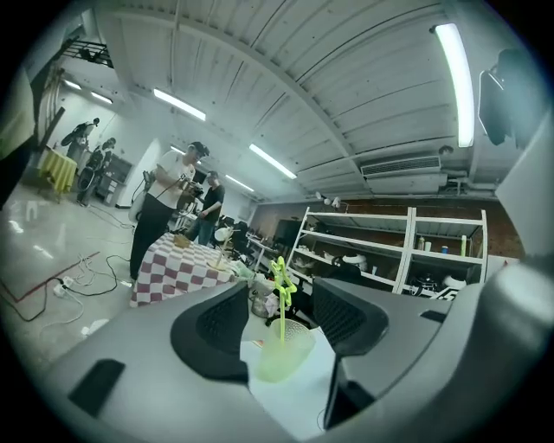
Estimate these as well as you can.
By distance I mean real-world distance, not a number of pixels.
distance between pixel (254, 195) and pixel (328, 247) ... 404.7 cm
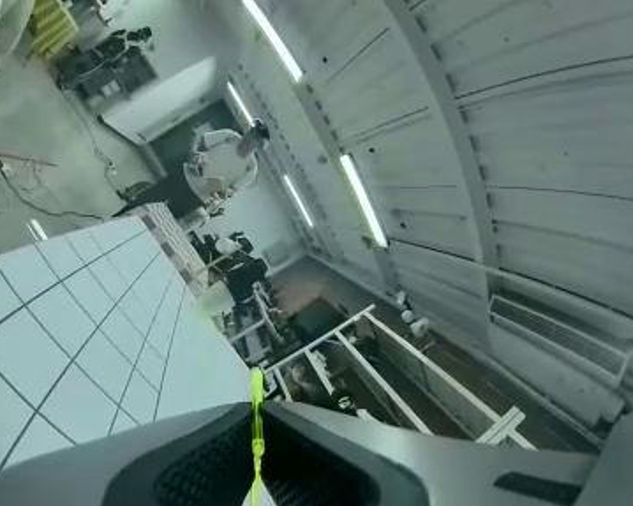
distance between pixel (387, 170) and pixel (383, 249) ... 143.9 cm
